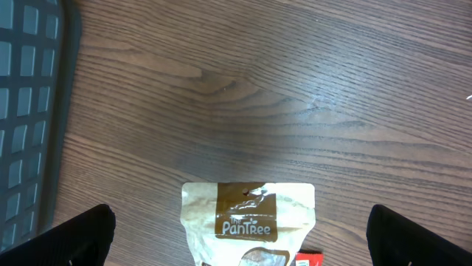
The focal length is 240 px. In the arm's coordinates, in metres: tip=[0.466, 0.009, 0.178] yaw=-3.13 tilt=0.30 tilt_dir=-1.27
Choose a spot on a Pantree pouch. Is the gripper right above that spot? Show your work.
Pantree pouch: pixel (248, 220)
Going straight down, the gripper lands at: (250, 136)
Error right in the picture: about 0.000 m
Error up in the picture: about -0.092 m
Picture right, in the arm's axes = (cos(yaw), sin(yaw)) = (cos(-3.13), sin(-3.13)) = (-1.000, -0.012)
Picture up, in the arm's axes = (-sin(yaw), cos(yaw)) = (0.012, -1.000)
Move = error right * picture right + error up * picture up = 0.000 * (-1.000, -0.012) + (-0.092) * (0.012, -1.000) = (-0.001, 0.092) m
Goal = tip + move = (0.466, 0.009) + (-0.001, 0.092) = (0.465, 0.101) m
Distance to move = sqrt((-0.001)^2 + 0.092^2) = 0.092 m
Lined up (within 0.02 m)? 0.092 >= 0.02, so no
